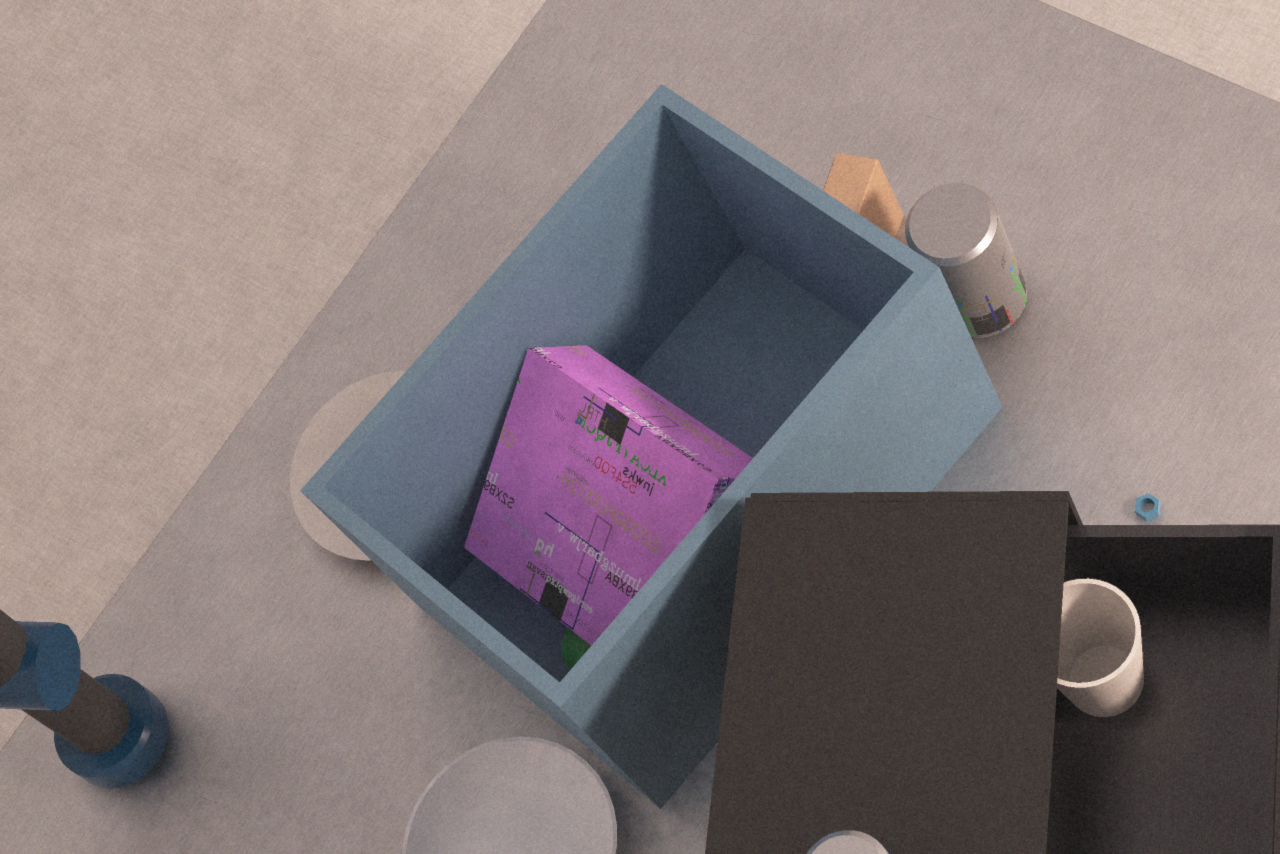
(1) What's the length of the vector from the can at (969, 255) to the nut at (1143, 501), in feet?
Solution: 0.7 feet
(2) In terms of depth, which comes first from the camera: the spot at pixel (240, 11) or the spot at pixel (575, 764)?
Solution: the spot at pixel (575, 764)
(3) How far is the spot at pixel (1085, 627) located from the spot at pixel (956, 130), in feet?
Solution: 1.7 feet
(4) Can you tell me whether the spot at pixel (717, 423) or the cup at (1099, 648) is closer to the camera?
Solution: the cup at (1099, 648)
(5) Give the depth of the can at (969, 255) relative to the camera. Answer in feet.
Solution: 6.5 feet
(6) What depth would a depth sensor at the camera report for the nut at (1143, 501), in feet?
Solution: 6.6 feet
